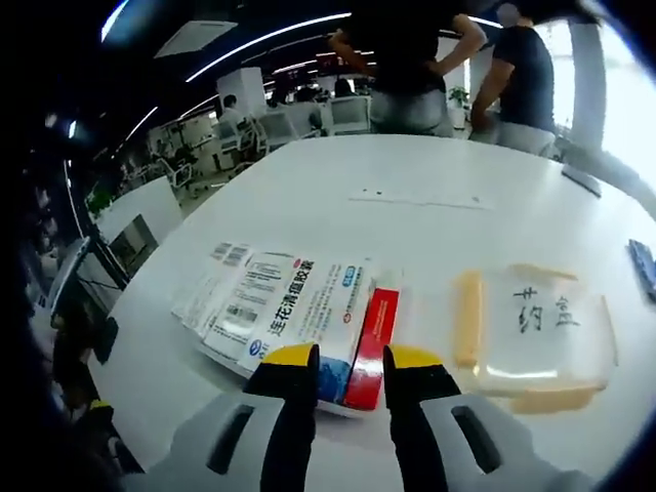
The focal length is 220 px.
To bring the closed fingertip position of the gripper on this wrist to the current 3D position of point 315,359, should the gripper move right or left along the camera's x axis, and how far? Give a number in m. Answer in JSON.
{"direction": "left", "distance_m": 0.027}

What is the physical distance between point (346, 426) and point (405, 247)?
9.65 inches

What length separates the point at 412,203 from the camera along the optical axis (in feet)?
1.340

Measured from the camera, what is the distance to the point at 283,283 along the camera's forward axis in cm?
19.1

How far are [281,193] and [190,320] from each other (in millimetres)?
401

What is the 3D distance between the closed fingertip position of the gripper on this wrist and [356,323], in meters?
0.030

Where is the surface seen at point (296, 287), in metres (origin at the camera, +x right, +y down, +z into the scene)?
(-0.046, 0.035, 0.186)

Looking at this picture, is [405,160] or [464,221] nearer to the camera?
[464,221]

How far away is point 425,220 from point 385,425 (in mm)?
315

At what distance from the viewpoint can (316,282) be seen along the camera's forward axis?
0.621 ft

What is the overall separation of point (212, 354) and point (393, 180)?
1.604ft

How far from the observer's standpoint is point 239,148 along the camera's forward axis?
2.658m

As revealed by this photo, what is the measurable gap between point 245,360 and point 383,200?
0.372 metres

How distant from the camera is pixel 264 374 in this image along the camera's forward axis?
2.91 inches

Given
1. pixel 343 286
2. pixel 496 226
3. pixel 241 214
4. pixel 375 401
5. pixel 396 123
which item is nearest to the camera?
pixel 375 401

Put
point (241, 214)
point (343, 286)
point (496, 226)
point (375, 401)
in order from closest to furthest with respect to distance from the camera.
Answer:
1. point (375, 401)
2. point (343, 286)
3. point (496, 226)
4. point (241, 214)

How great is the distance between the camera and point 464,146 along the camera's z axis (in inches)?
31.33

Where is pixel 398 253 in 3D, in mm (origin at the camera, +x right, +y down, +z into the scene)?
(70, 7, 301)

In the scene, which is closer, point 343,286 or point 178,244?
point 343,286

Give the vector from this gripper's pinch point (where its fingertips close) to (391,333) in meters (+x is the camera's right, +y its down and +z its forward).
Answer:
(0.022, 0.012, 0.032)

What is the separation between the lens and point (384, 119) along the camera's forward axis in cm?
91.9

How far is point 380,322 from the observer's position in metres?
0.167

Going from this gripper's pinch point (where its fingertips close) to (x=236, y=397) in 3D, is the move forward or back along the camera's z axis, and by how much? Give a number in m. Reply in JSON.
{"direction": "back", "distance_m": 0.072}

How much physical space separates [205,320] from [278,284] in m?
0.081

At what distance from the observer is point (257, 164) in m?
0.761

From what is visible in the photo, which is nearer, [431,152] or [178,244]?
[178,244]

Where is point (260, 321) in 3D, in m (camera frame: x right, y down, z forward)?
(-0.072, 0.060, 0.161)
